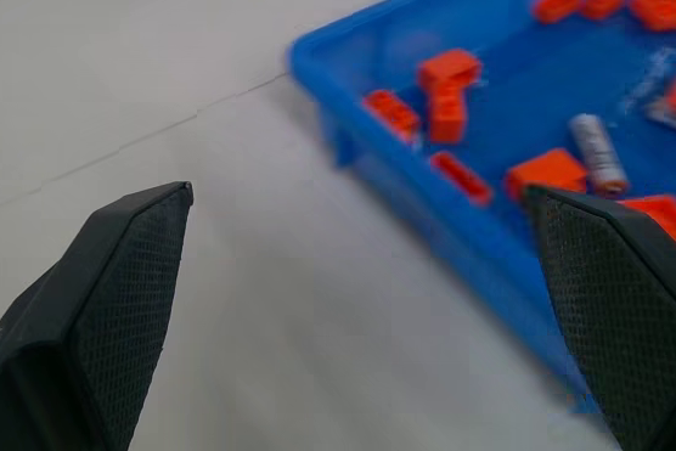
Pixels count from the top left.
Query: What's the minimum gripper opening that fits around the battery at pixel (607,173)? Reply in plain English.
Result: The battery at pixel (607,173): about 0.6 inches.
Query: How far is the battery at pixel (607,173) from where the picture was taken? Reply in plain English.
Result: It's 9.0 inches away.
